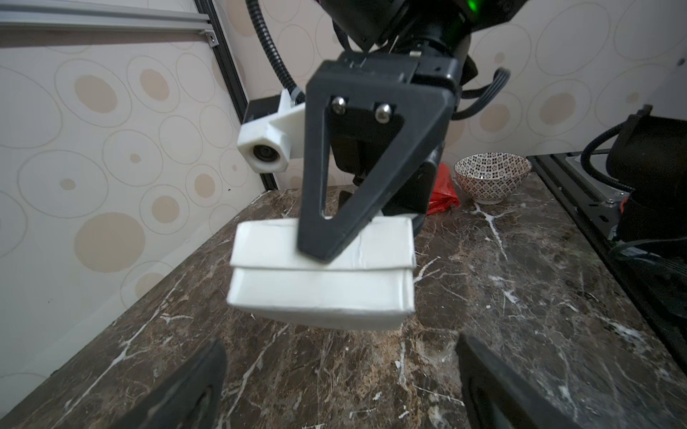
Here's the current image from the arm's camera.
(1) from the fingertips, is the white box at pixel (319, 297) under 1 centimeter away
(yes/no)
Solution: No
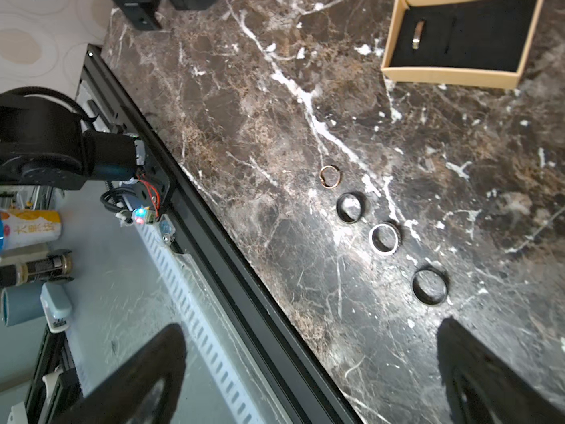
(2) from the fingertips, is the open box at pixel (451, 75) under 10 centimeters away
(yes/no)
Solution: No
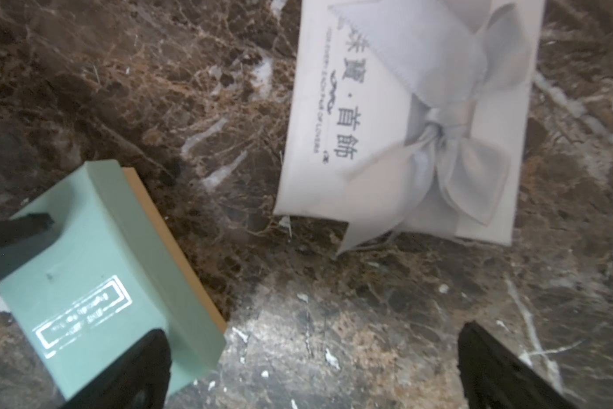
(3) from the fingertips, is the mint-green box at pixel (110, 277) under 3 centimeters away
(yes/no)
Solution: No
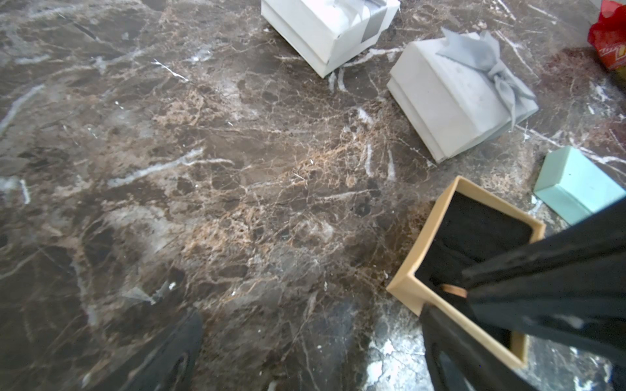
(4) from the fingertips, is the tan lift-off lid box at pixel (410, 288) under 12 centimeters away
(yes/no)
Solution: Yes
